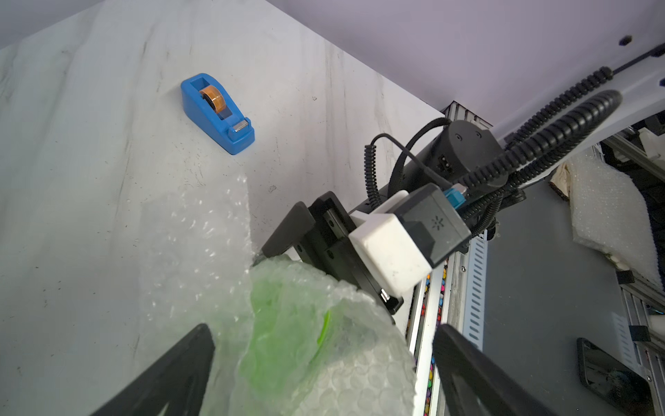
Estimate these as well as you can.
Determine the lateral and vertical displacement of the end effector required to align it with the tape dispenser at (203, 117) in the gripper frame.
18.8 centimeters to the left and 3.8 centimeters up
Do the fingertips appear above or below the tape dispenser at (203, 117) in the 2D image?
below
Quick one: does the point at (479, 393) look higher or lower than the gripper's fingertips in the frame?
lower
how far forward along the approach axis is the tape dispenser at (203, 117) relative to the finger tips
about 31.0 centimeters
